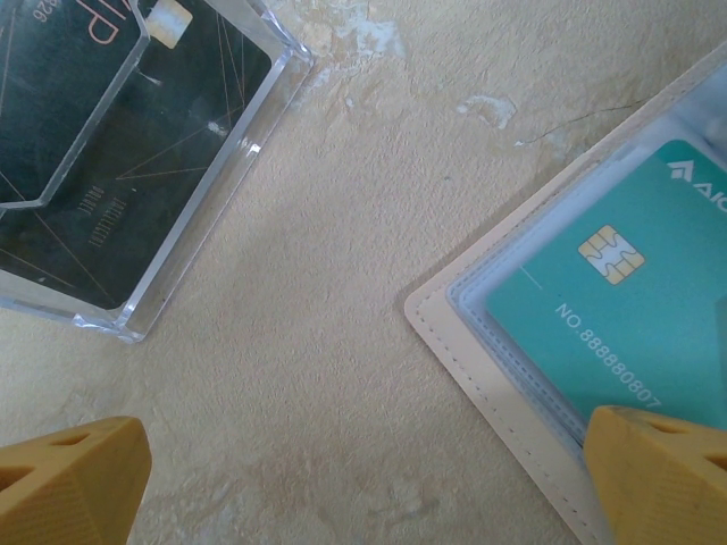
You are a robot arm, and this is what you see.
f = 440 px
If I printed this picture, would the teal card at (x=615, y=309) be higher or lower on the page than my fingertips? In the picture, the teal card at (x=615, y=309) appears higher than the fingertips.
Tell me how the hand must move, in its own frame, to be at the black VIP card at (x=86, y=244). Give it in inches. The TCP reaches the black VIP card at (x=86, y=244) after a tool-frame translation of 3.0 inches left, 1.0 inches up and 1.6 inches forward.
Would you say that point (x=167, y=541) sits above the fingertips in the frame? Nope.
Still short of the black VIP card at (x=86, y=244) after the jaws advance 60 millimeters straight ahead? nope
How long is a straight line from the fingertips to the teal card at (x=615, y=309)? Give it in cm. The fingertips are 6.0 centimeters from the teal card at (x=615, y=309).
